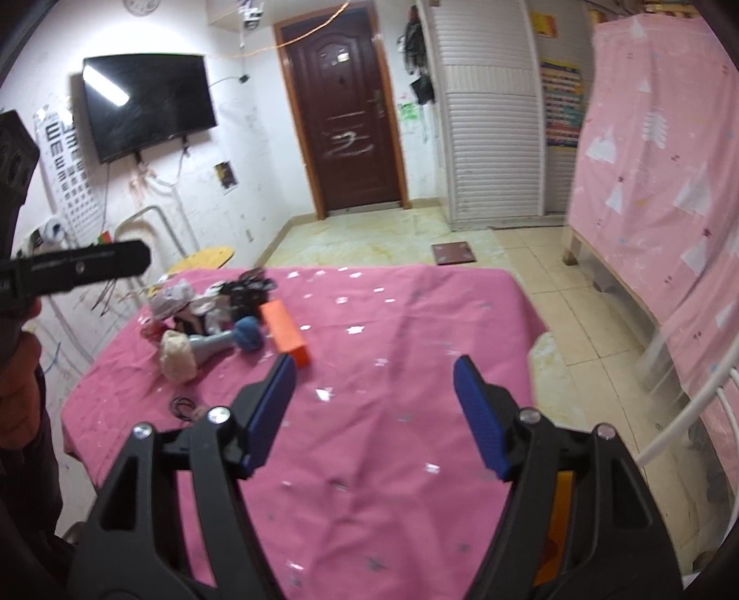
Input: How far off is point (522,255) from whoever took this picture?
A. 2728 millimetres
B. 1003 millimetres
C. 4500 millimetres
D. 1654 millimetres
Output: D
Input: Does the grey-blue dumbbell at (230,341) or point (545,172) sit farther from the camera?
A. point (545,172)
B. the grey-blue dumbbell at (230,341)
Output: A
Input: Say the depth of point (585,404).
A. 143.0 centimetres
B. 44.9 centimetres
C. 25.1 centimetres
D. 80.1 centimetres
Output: D
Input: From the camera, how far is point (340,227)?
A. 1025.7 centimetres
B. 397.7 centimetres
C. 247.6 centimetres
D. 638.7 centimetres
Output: C
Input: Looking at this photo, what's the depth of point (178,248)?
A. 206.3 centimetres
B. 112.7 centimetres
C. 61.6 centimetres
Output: B
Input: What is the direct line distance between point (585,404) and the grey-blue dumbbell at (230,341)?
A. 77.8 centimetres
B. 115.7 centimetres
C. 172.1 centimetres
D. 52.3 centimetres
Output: B
